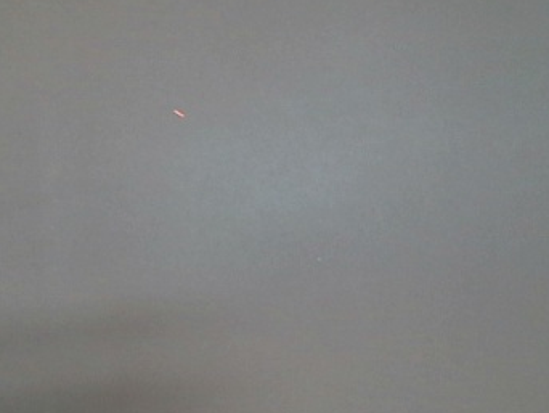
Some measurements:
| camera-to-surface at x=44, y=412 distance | 569 millimetres |
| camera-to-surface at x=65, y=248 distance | 578 millimetres |
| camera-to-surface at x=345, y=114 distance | 619 millimetres |
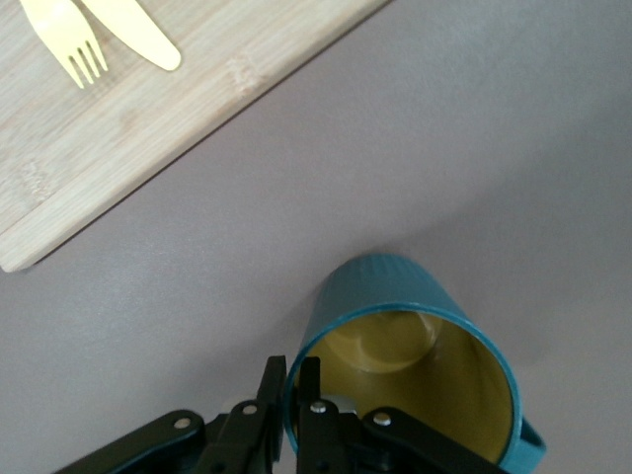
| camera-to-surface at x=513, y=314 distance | 220 millimetres |
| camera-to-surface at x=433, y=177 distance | 212 millimetres |
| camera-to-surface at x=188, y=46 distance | 196 millimetres |
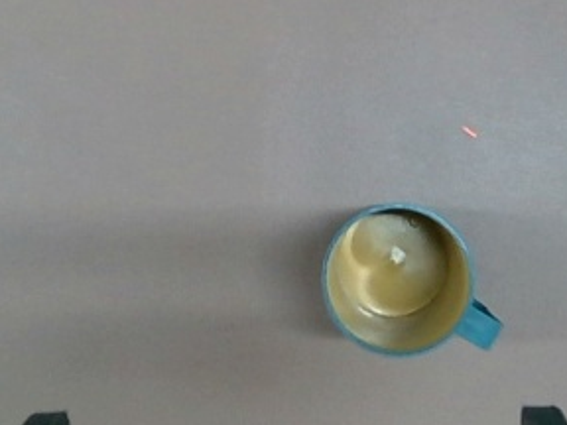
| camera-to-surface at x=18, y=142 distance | 536 millimetres |
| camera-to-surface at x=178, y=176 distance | 522 millimetres |
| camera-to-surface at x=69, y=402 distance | 537 millimetres |
